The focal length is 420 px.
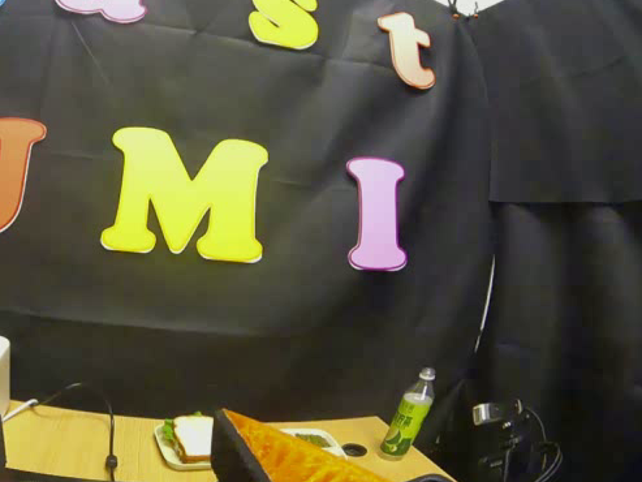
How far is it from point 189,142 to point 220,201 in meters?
0.163

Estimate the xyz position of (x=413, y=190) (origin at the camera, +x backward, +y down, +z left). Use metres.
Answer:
(-1.121, -0.146, -0.263)

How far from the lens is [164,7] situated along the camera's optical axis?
33.10 inches

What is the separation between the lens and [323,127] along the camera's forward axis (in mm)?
1022

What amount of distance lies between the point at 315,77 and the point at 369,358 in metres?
0.814

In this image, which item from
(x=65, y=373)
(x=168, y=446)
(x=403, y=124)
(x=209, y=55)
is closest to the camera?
(x=168, y=446)

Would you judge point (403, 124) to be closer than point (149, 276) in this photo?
No

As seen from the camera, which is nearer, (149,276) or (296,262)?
(149,276)

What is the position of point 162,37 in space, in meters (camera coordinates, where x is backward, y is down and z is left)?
(-0.834, -0.557, 0.324)

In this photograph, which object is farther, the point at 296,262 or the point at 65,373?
the point at 296,262

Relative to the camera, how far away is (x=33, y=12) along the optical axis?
2.209 feet

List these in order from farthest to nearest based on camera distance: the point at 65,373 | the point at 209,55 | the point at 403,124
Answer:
the point at 403,124
the point at 209,55
the point at 65,373

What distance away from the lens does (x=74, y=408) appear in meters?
0.708

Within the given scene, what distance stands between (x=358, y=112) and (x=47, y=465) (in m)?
1.108

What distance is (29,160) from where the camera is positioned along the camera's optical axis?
2.227 ft

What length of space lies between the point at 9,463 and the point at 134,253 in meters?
0.534

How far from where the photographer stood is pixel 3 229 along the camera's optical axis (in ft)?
2.139

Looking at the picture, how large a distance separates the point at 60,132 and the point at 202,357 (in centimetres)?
64.2

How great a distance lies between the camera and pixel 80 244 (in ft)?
2.422

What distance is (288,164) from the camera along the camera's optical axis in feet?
3.184

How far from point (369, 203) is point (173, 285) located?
1.740 ft

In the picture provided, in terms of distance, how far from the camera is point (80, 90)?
2.419 feet

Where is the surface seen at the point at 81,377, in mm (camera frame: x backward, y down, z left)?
(-733, 342, 480)
